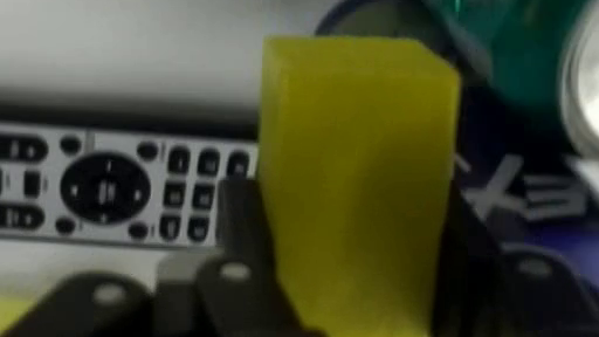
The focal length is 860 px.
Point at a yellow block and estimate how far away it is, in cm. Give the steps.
Position in the image: (358, 90)
Edge pixels: (266, 211), (443, 221)
Size in the image = sqrt((443 - 266)**2 + (221 - 211)**2) = 177 px
True size ~ 3.0 cm
Depth = focal length * true size / size in the image = 860 * 3.0 / 177 = 14.6 cm
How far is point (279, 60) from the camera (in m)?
0.146
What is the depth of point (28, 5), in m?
0.267
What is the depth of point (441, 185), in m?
0.143
